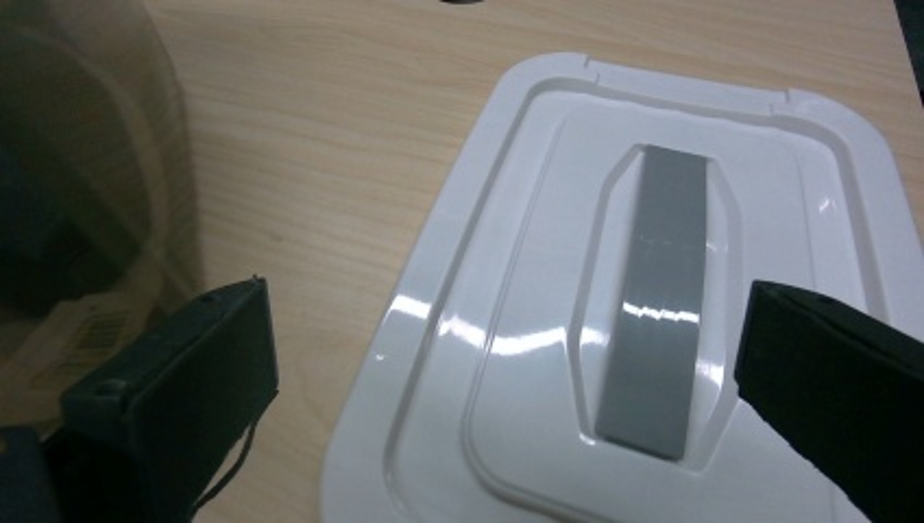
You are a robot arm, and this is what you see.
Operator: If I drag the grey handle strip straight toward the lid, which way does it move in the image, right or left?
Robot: left
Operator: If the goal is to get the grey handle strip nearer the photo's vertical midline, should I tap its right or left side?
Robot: right
